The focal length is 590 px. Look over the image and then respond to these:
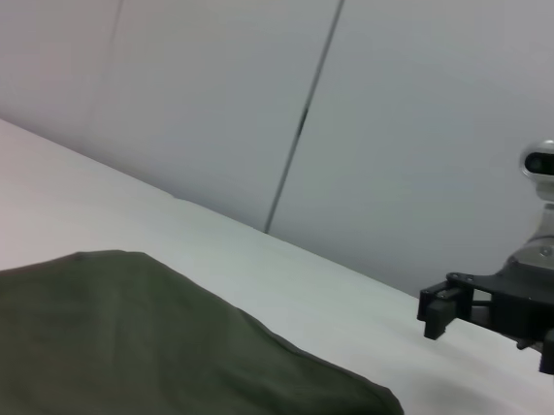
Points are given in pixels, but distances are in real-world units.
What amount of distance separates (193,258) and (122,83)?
48.3 cm

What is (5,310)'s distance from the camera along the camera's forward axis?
1.322ft

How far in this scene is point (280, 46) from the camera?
91.6 centimetres

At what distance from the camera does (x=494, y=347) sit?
71.8 cm

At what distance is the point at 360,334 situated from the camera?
59.7 cm

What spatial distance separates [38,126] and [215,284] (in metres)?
0.666

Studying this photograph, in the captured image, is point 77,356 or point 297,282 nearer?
point 77,356

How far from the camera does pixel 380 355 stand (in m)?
0.557

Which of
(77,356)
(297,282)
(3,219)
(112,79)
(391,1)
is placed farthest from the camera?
(112,79)

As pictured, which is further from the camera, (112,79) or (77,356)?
(112,79)

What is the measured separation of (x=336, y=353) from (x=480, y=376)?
17.1 cm

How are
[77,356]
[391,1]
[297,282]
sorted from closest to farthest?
[77,356] → [297,282] → [391,1]

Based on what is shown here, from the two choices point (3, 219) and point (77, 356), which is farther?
point (3, 219)

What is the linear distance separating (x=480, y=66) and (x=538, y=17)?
9.2 cm

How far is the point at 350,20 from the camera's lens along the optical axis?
875 mm

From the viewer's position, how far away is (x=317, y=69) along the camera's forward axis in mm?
898

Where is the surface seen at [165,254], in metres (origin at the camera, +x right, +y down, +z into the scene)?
(-0.121, 0.051, 0.642)

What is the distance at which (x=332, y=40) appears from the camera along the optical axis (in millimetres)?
887

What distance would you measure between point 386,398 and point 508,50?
1.919 feet

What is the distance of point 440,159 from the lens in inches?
33.24

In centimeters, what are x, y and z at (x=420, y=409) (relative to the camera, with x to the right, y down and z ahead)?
(11.3, 16.0, 46.8)

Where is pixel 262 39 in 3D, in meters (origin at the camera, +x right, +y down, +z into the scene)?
(-0.023, -0.262, 0.926)

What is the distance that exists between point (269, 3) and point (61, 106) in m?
0.428
